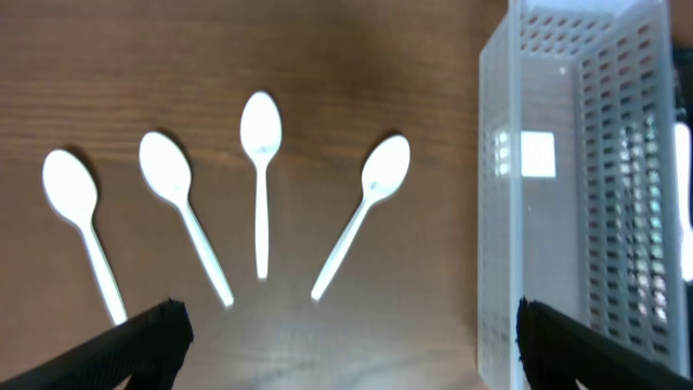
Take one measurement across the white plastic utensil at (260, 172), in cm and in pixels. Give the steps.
Physical size: about 17.2 cm
Edge pixels: (260, 91), (260, 278)
Apparent size = 278 - 91 = 187 px
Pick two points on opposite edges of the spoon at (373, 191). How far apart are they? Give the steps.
Physical size: about 16.0 cm
Edge pixels: (325, 289), (402, 135)
Apparent size = sqrt((402 - 325)^2 + (289 - 135)^2) = 172 px
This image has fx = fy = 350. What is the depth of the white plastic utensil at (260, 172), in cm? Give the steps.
Distance = focal length * physical size / apparent size = 350 * 17.2 / 187 = 32.2 cm
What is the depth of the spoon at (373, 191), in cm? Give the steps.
Distance = focal length * physical size / apparent size = 350 * 16.0 / 172 = 32.6 cm
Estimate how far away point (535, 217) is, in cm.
34.3
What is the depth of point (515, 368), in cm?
24.6
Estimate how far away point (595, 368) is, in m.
0.066
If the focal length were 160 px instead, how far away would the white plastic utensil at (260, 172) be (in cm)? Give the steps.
Distance = focal length * physical size / apparent size = 160 * 17.2 / 187 = 14.7 cm
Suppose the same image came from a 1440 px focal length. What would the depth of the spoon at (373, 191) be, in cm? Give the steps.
Distance = focal length * physical size / apparent size = 1440 * 16.0 / 172 = 134.0 cm
